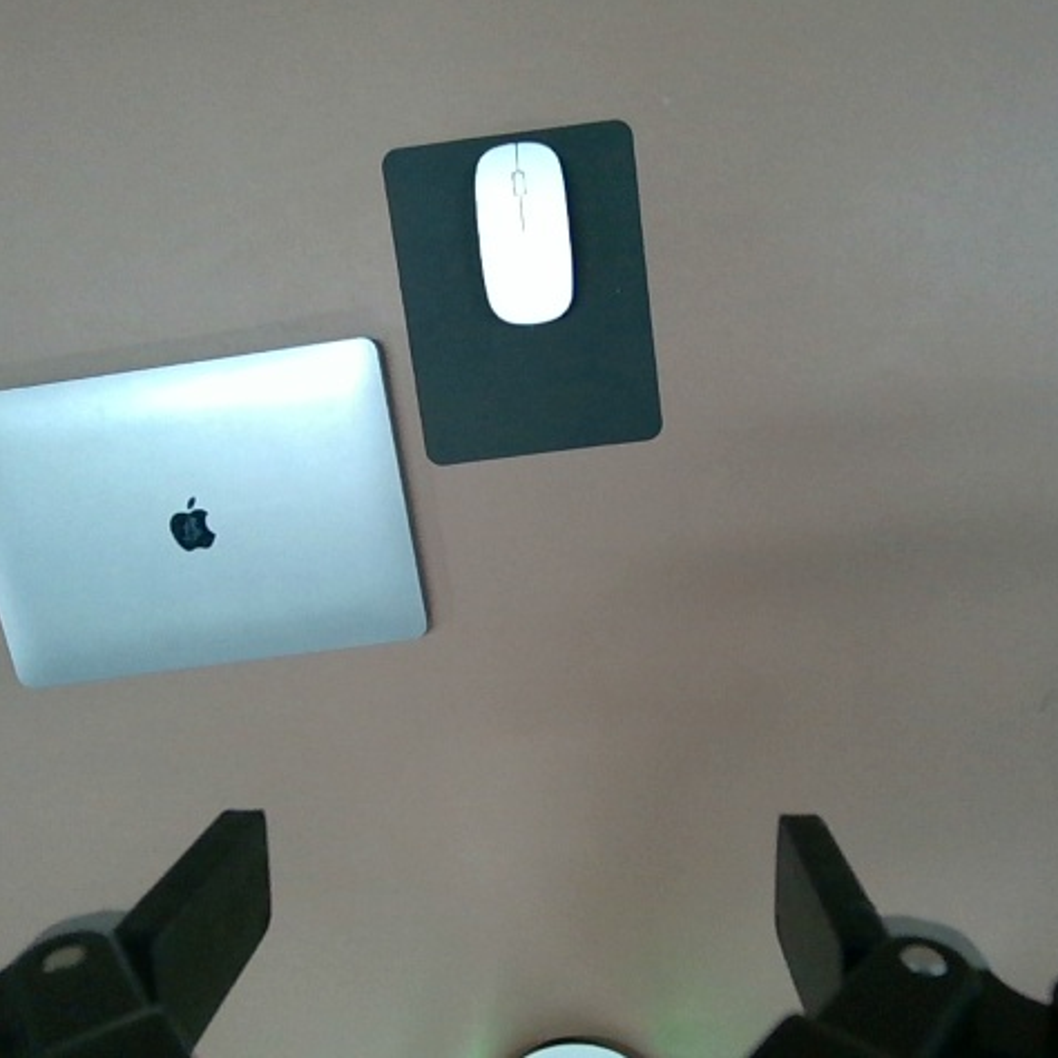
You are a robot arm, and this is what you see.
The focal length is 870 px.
(1) Give a pixel on a closed silver laptop, and its distance along the optical axis in cm.
Solution: (193,512), 60 centimetres
(2) Find a white mouse. Give the pixel, then the depth in cm.
Solution: (521,235), 55 centimetres
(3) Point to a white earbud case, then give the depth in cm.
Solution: I can't tell, because I don't see any white earbud case.
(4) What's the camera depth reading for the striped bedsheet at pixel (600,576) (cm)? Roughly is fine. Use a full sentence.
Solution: I don't see any striped bedsheet in this image.
